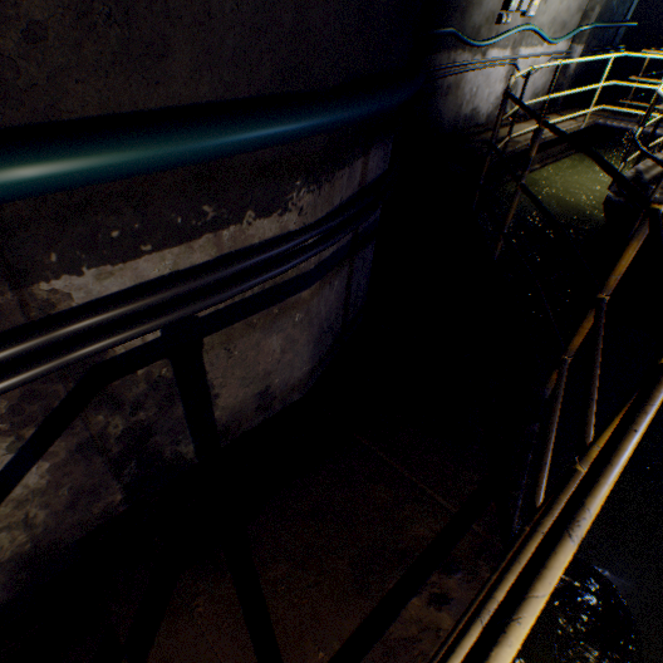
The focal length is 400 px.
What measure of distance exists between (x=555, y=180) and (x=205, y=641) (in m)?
10.8

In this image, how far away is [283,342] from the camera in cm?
217

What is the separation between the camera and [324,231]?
1.93 m

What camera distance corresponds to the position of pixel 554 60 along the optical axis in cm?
1013

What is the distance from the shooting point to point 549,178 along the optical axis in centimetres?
960

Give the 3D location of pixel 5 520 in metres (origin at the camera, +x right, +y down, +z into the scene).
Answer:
(-1.28, 0.74, 1.46)

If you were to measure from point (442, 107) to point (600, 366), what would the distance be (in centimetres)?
565

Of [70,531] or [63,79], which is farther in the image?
[70,531]

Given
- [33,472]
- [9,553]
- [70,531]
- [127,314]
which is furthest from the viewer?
[70,531]

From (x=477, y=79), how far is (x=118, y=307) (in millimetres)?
9219

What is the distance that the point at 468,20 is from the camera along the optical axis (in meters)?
7.16

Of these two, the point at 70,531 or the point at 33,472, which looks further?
the point at 70,531

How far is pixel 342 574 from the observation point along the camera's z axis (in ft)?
5.78

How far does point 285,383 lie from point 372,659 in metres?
1.37

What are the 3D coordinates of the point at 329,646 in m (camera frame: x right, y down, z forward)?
(-0.01, 1.26, 1.55)

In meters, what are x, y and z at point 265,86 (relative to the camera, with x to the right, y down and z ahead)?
(-0.22, -0.81, 1.37)

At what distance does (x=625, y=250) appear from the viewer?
2.20m

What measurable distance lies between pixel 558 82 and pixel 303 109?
477 inches

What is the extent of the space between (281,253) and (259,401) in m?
0.94

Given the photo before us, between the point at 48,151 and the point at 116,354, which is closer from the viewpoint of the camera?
the point at 48,151

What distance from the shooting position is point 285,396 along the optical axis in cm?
245

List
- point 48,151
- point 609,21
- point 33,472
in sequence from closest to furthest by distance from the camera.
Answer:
point 48,151
point 33,472
point 609,21

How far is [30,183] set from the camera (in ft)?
3.02
